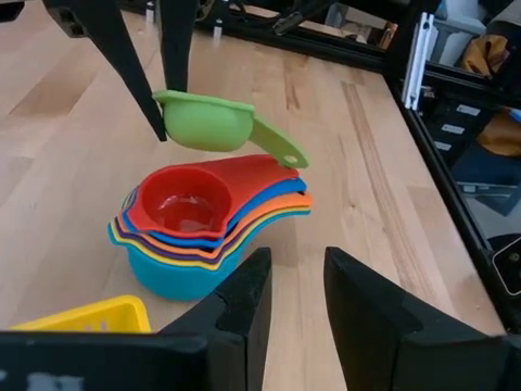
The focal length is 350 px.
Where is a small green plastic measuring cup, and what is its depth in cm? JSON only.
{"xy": [211, 124], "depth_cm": 18.1}
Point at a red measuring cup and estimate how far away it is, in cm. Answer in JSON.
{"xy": [191, 196], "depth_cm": 25.8}
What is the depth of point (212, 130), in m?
0.183
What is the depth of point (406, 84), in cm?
56.9
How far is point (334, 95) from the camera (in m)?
0.532
